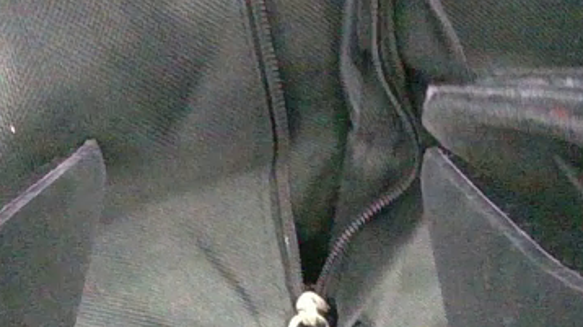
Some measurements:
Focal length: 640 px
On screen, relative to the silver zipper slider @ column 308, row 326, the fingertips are higher.
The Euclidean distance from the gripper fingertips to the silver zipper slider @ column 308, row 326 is 6 centimetres.
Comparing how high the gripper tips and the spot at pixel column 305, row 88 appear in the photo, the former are lower.
